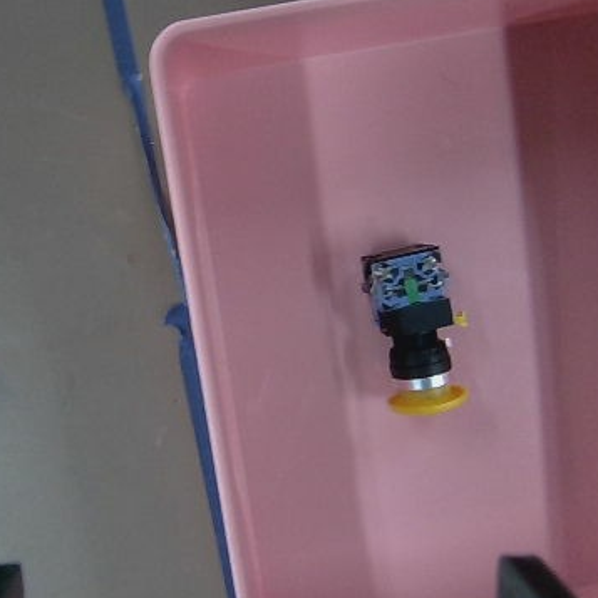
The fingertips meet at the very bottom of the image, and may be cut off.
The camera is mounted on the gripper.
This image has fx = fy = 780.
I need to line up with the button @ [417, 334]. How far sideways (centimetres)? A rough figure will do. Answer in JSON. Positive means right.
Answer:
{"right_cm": 9}
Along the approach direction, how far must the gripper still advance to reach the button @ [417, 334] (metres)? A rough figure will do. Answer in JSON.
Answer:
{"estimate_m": 0.21}
